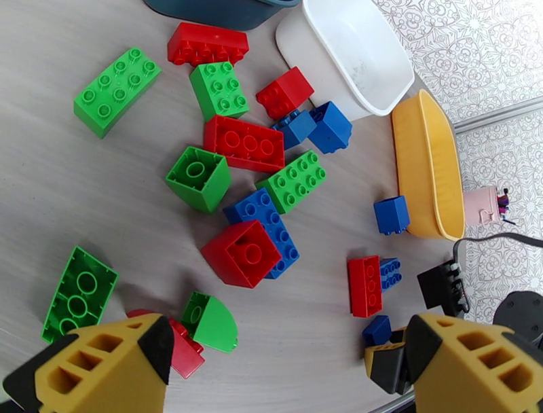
Turning the picture 90 degrees clockwise into portrait, which half would hold the blue lego located at 391,211, the top or bottom?
bottom

If the red lego located at 251,147 and the blue lego located at 391,211 were slid sideways until both sat on one line of sight from the camera, which would block the view of the other, the blue lego located at 391,211 or the red lego located at 251,147?
the red lego

If paint floods the photo upward from the bottom, does the red lego located at 251,147 stay clear of it longer than the blue lego located at 391,211?
yes

Suppose the blue lego located at 391,211 leans over sideways onto the red lego located at 251,147. Which side of the blue lego located at 391,211 should be propped, left or right, camera's view?
left

